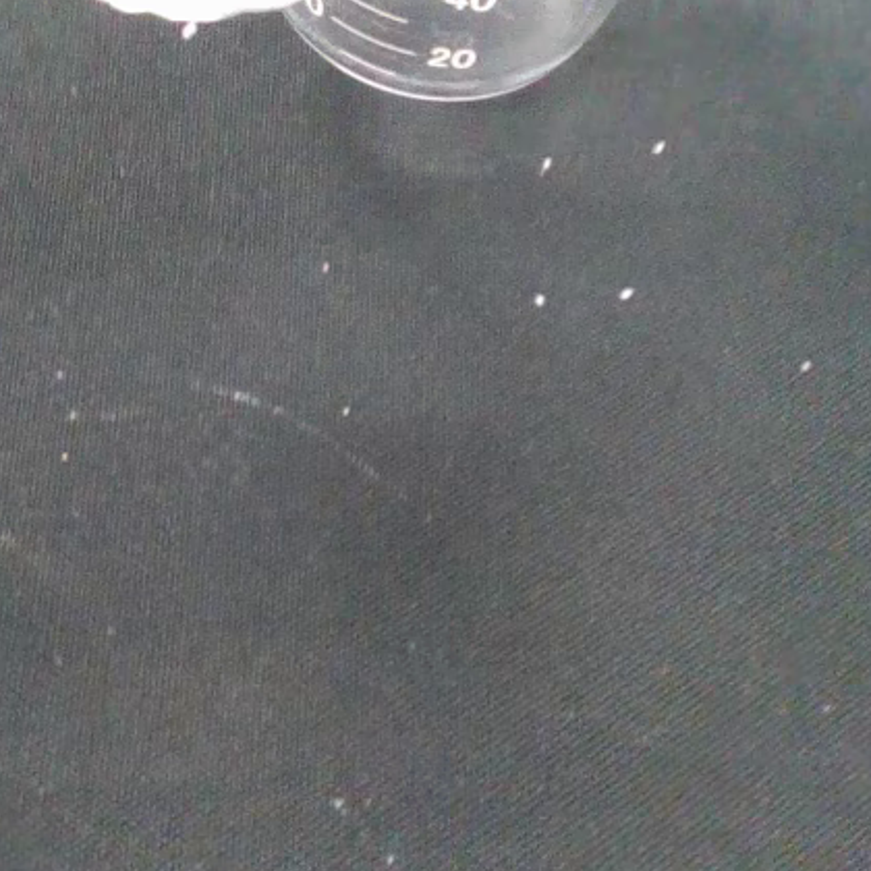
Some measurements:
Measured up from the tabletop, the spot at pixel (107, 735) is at 0.0 cm.
